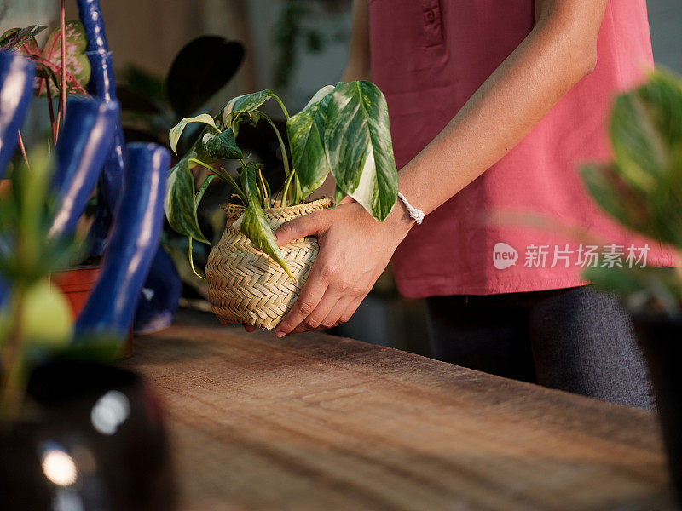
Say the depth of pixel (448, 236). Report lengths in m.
1.179 meters
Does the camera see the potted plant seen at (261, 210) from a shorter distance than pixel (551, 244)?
yes
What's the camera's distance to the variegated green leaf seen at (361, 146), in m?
0.858 meters
